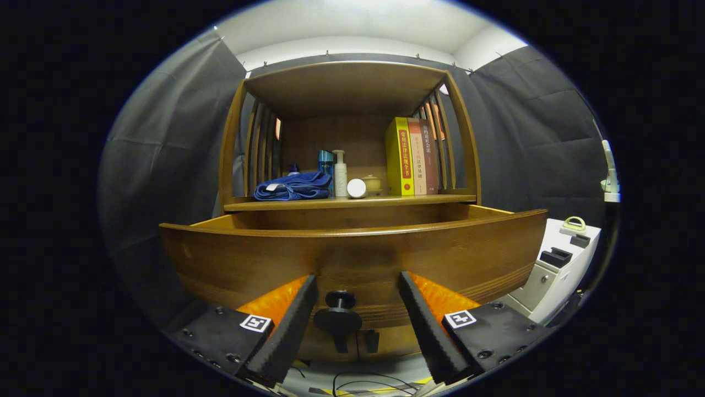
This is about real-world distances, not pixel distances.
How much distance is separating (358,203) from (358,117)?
516mm

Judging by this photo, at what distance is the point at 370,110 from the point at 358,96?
11.6 centimetres

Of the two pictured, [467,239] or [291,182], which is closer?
[467,239]

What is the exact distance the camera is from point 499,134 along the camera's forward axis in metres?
0.915

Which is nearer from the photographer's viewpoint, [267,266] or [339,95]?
[267,266]

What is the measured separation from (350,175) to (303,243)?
552 mm

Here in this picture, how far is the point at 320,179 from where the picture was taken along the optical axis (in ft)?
1.615

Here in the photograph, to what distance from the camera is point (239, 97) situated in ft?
1.021

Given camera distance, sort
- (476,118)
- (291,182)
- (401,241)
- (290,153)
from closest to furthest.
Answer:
(401,241)
(291,182)
(290,153)
(476,118)

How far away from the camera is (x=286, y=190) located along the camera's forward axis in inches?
16.71

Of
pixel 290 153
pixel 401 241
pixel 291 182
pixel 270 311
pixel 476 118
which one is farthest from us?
pixel 476 118

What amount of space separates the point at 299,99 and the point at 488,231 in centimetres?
63.6

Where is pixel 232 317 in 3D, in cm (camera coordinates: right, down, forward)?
(-6.6, 6.9, 5.9)

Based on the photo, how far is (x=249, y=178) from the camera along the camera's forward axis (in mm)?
443

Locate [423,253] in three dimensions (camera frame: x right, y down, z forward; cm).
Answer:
(5.9, 4.9, 14.9)

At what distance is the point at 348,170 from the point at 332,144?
135 mm

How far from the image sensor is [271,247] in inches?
5.69

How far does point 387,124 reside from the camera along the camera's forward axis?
65.1cm

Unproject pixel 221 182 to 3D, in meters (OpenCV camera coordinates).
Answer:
(-0.296, -0.057, 0.309)

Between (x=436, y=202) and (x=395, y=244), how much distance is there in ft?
0.761

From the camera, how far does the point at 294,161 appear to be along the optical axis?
2.183 feet

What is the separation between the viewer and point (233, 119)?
31.4 centimetres
